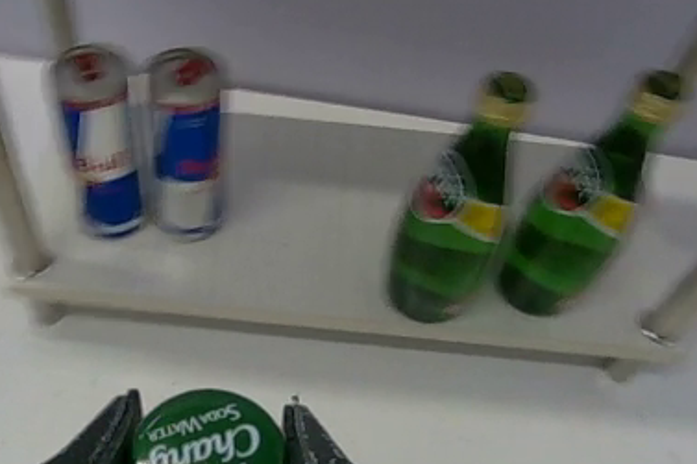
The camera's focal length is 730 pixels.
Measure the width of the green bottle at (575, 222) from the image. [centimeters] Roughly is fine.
About 5 cm.

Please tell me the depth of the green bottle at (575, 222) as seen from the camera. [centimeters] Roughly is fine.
Depth: 44 cm.

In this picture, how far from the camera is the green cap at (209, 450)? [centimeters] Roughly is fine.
It's roughly 11 cm from the lens.

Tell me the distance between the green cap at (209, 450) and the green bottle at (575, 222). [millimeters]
I'd say 393 mm.

